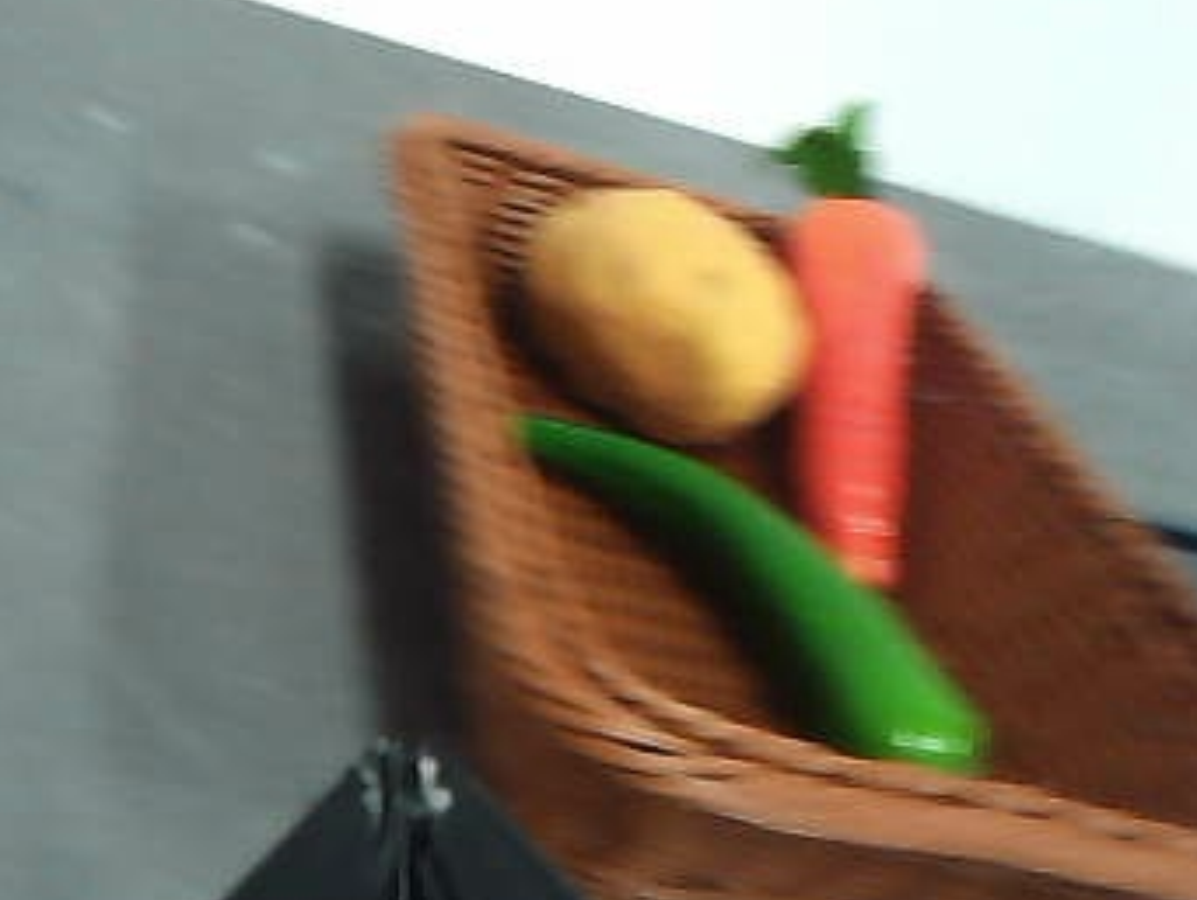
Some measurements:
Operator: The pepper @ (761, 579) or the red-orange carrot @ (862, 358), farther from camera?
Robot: the red-orange carrot
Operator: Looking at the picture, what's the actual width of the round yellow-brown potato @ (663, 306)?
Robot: roughly 9 cm
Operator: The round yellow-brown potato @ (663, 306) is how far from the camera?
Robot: roughly 43 cm
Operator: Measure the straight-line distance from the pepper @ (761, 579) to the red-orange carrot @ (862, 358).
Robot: roughly 11 cm
